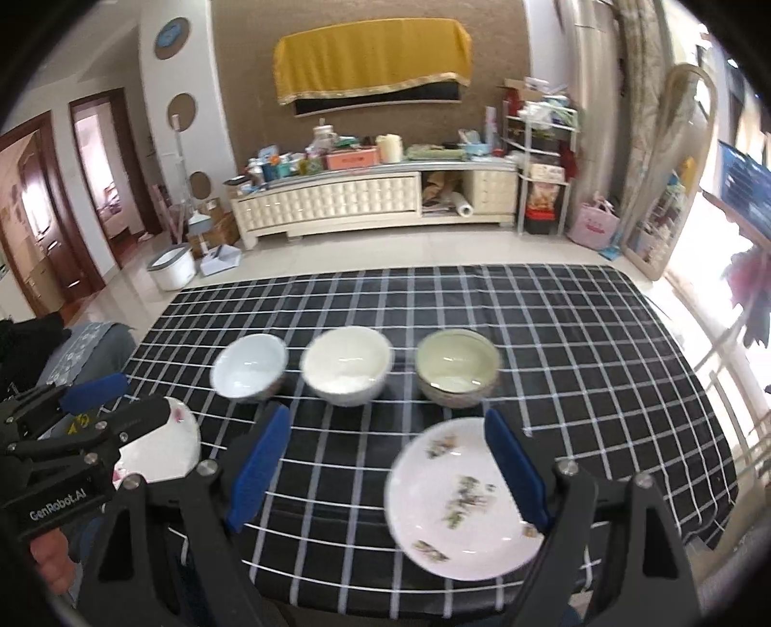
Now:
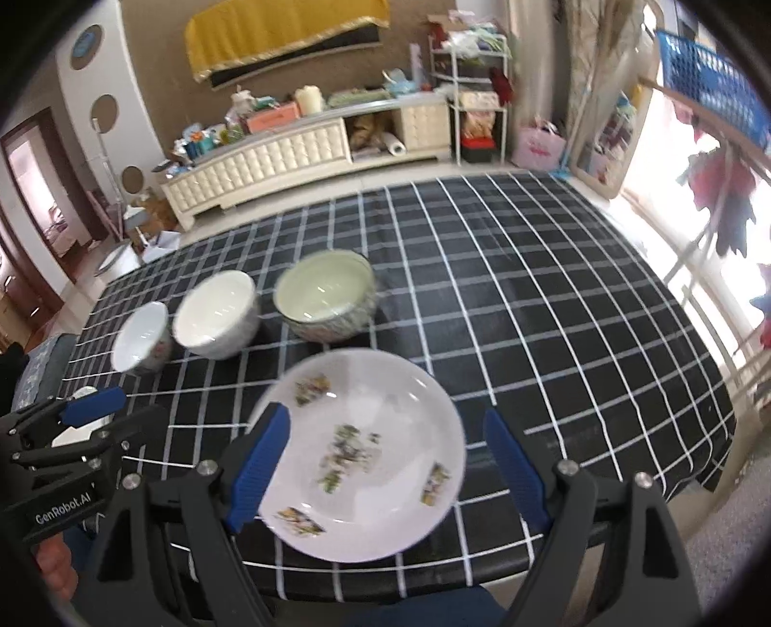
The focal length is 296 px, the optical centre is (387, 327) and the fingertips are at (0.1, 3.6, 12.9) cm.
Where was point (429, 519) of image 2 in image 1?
[530, 549]
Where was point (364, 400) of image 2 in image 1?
[486, 458]
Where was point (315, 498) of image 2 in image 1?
[440, 533]
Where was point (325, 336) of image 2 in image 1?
[456, 403]
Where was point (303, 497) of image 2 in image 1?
[430, 531]
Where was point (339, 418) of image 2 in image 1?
[463, 471]
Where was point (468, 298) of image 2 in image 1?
[557, 383]
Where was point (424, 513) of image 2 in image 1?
[527, 544]
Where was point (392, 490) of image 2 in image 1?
[503, 528]
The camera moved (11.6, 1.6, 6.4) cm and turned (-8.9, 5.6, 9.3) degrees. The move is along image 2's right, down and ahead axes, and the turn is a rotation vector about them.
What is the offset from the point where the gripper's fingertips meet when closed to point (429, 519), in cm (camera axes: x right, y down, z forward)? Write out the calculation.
Match in image 1: (530, 549)
Lens distortion: too large to triangulate
Estimated depth ≈ 17.1 cm
Right of the camera ≈ 2.9 cm
Down from the camera ≈ 13.2 cm
Offset = (right, down, depth) - fingertips = (2.9, 13.2, 17.1) - (0.1, 3.6, 12.9) = (2.8, 9.6, 4.2) cm
Between the fingers? no
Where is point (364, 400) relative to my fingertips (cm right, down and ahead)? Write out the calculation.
Match in image 1: (486, 458)
Lens distortion: too large to triangulate
Estimated depth ≈ 25.5 cm
Right of the camera = (x - centre x) × depth / focal length = (364 - 387) × 25.5 / 296 = -2.0 cm
Down from the camera = (y - centre y) × depth / focal length = (400 - 327) × 25.5 / 296 = 6.3 cm
Offset = (right, down, depth) - fingertips = (-2.0, 6.3, 25.5) - (0.1, 3.6, 12.9) = (-2.1, 2.7, 12.6) cm
Between the fingers? no
